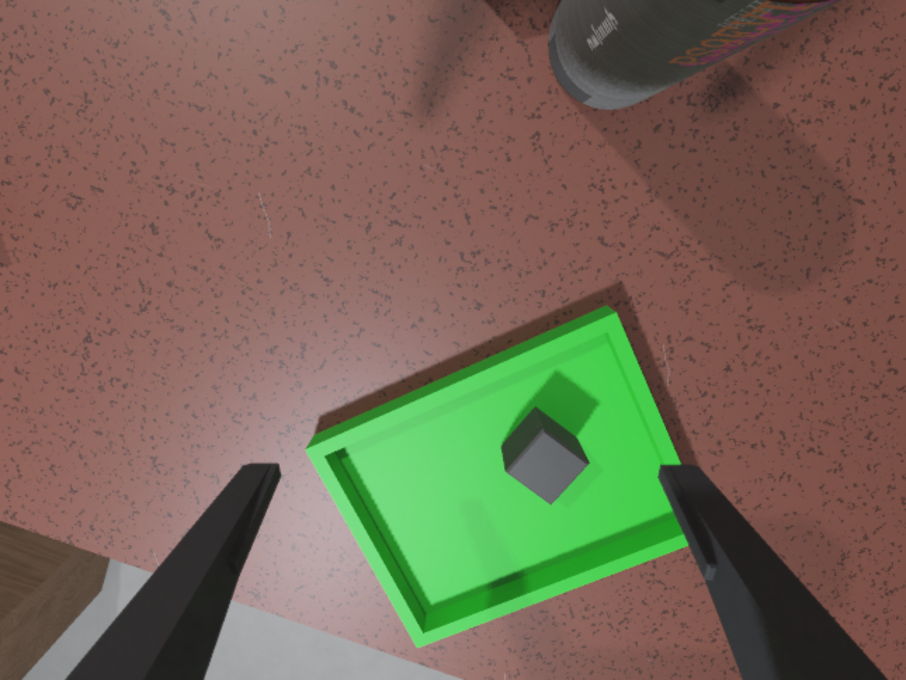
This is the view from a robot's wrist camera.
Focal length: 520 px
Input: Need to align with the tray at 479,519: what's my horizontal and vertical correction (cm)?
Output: 1.0 centimeters to the right, 11.7 centimeters down.
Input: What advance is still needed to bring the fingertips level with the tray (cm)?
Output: 8.8 centimeters.
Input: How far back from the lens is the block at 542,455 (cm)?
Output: 22.5 centimeters.
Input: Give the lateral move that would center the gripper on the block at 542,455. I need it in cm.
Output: 3.5 centimeters to the right.
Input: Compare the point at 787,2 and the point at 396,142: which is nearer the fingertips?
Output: The point at 787,2.
